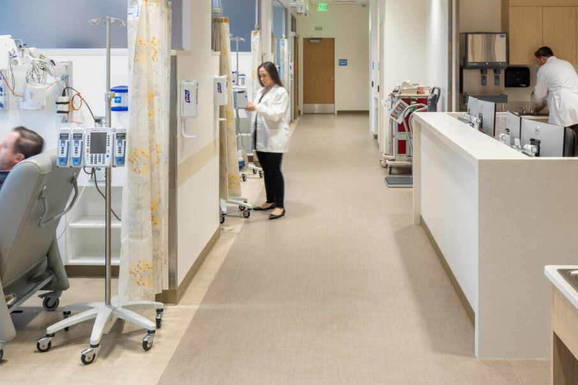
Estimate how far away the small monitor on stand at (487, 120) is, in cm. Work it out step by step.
Edges: (487, 101), (486, 134)
Real span ≈ 23.9 cm
Span in pixels = √((487 − 486)² + (134 − 101)²) = 33 px
Focal length ≈ 730 px
Depth = focal length × real span ÷ span in pixels = 730 × 23.9 ÷ 33 = 528.7 cm
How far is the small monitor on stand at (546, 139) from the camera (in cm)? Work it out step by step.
Edges: (520, 135), (573, 146)
Real span ≈ 27.7 cm
Span in pixels = √((573 − 520)² + (146 − 135)²) = 54 px
Depth = focal length × real span ÷ span in pixels = 730 × 27.7 ÷ 54 = 374.5 cm
